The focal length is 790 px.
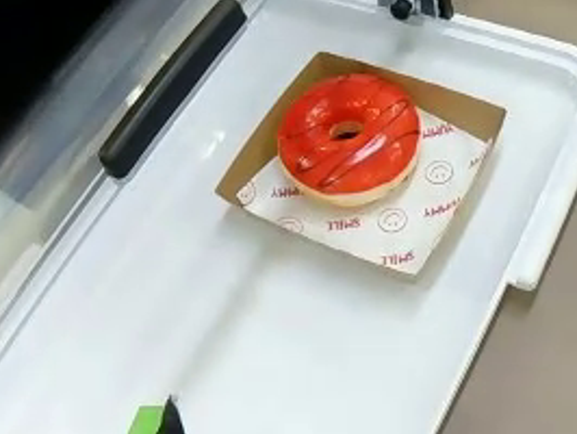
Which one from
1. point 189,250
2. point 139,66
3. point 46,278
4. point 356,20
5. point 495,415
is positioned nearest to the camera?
point 46,278

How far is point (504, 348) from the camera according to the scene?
1.413ft

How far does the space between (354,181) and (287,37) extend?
0.521 ft

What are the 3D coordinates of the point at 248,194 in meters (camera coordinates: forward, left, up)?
(0.504, 0.026, 0.014)

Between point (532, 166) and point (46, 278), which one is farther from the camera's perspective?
point (532, 166)

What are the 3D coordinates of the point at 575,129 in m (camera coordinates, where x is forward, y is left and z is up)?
(0.464, -0.178, 0.054)

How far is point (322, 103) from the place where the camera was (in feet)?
1.639

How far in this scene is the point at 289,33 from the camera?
0.579 meters

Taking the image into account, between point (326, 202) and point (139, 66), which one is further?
point (326, 202)

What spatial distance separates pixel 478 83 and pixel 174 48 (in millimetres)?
245

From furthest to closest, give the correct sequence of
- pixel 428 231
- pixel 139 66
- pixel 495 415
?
pixel 428 231 > pixel 495 415 > pixel 139 66

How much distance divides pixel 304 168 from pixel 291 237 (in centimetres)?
4.6

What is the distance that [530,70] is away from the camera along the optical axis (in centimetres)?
50.5

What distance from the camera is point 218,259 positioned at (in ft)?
1.637

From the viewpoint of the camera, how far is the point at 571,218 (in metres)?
0.462

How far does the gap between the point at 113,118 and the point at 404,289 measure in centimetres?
20.8

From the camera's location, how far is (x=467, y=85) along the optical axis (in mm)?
516

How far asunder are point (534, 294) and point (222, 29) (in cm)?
24.2

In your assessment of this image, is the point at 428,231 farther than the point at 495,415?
Yes

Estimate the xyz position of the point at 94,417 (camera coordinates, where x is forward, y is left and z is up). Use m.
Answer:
(0.460, 0.119, -0.122)

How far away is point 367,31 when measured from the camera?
556mm

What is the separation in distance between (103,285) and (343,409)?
18.2 centimetres

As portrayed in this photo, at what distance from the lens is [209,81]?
575 millimetres
